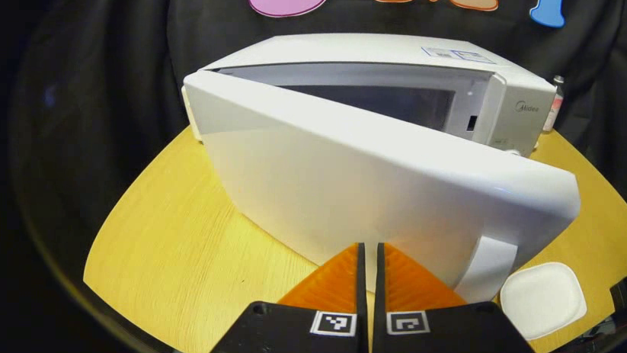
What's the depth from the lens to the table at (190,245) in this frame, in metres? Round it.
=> Around 0.34 m
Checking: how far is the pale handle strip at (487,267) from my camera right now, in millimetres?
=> Around 91 mm
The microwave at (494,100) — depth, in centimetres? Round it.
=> Around 18 cm
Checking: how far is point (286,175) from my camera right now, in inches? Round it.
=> Around 7 in
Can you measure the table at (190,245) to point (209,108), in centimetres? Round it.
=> Around 26 cm
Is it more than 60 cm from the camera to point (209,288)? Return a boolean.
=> False
